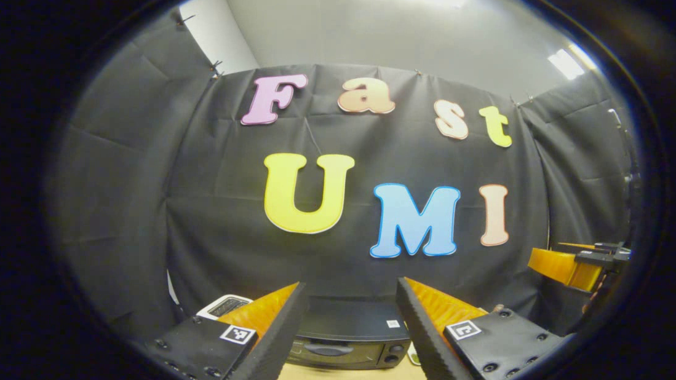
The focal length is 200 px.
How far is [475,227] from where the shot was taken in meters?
0.679

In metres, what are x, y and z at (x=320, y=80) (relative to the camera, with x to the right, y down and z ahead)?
(-0.094, -0.620, 0.836)

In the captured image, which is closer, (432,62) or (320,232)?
(320,232)

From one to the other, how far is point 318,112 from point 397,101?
0.368m

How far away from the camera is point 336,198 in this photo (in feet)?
2.331

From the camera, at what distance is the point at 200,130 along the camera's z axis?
75.2 centimetres

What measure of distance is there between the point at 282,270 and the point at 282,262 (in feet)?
0.125

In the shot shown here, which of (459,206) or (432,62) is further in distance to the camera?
(432,62)

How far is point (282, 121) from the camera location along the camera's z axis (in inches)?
31.39

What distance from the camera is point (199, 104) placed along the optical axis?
77.6 centimetres

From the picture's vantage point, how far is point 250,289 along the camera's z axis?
660 mm

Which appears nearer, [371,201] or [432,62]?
[371,201]

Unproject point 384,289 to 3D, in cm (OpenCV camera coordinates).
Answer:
(17.5, 43.8, 65.5)

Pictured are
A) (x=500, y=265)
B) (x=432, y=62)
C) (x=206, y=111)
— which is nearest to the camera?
(x=500, y=265)

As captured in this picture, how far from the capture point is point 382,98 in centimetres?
80.5

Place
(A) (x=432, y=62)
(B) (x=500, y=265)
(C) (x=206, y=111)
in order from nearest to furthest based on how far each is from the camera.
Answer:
(B) (x=500, y=265) → (C) (x=206, y=111) → (A) (x=432, y=62)

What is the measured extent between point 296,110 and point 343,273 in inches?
31.42

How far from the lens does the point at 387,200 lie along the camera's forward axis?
708 mm

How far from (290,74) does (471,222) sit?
1190 millimetres

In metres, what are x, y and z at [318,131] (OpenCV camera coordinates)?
(-0.083, -0.274, 0.782)

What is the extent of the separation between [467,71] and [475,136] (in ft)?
5.243

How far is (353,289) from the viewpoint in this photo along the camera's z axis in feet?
2.159

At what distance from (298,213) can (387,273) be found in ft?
1.381
